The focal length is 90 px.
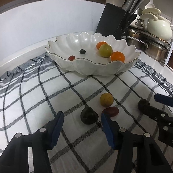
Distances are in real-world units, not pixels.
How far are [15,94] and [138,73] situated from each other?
1.213 ft

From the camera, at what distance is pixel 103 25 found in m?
0.335

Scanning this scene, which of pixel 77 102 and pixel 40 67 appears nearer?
pixel 77 102

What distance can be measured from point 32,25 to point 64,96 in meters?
0.306

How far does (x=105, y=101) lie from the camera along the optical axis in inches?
6.03

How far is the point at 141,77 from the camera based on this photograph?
0.235 m

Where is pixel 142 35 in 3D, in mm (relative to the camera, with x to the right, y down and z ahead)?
(324, -293, 365)

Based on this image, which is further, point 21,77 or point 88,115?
point 21,77

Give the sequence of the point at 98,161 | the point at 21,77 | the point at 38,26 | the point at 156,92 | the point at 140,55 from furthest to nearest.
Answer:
the point at 140,55
the point at 38,26
the point at 21,77
the point at 156,92
the point at 98,161

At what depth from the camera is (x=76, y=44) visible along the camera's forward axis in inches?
12.80

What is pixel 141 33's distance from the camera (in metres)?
0.343

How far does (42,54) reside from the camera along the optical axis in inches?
11.97

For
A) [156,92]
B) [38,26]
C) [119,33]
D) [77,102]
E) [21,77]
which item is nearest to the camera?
[77,102]

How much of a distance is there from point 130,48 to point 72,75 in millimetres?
222

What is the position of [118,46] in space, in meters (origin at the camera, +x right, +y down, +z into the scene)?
(0.126, -0.158, 0.305)

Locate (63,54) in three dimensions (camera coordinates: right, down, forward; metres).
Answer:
(-0.078, -0.110, 0.281)

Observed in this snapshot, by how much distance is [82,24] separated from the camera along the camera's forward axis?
1.207 feet

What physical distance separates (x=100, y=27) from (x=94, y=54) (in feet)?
0.592

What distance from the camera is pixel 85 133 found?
4.95 inches

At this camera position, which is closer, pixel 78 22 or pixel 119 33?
pixel 119 33

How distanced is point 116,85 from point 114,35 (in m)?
0.255

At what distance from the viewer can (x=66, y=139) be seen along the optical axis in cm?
11.8

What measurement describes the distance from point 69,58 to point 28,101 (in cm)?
16.8
